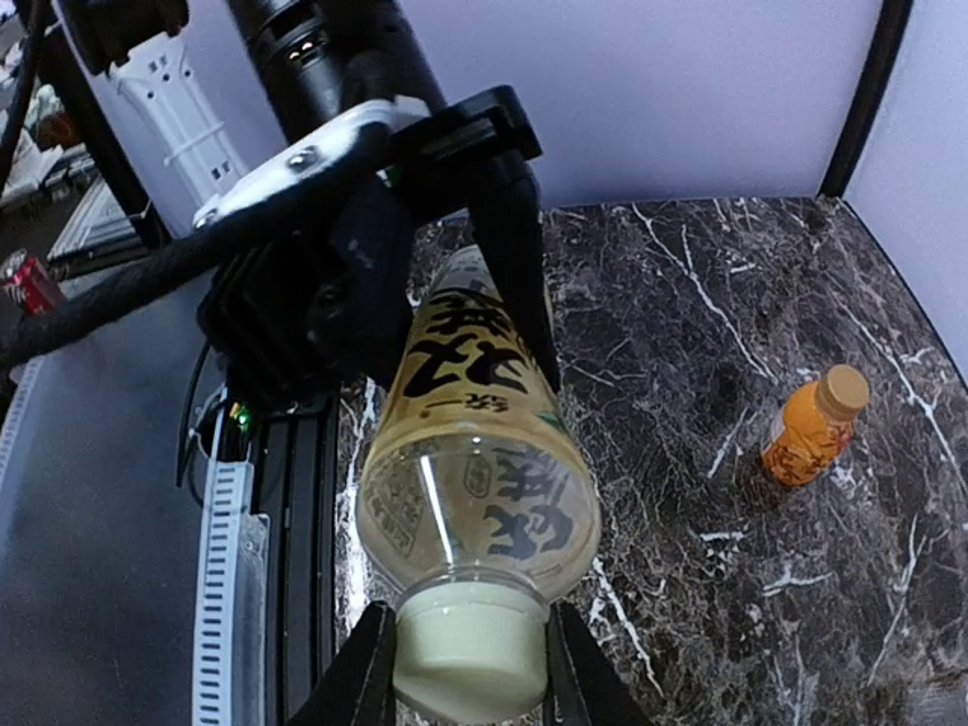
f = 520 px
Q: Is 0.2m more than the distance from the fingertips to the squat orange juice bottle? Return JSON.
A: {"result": false}
